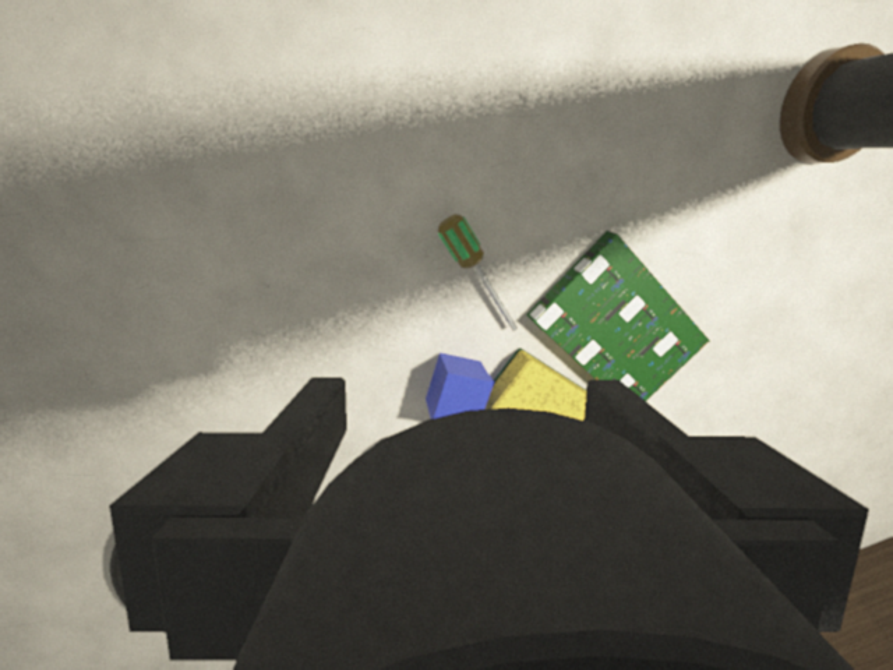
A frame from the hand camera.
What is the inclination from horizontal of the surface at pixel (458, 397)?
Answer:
around 0 deg
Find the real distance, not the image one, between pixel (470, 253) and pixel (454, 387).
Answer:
around 0.111 m
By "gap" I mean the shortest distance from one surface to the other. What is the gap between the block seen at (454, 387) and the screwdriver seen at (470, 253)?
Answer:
around 0.041 m
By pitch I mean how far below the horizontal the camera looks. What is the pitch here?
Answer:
around 67 deg
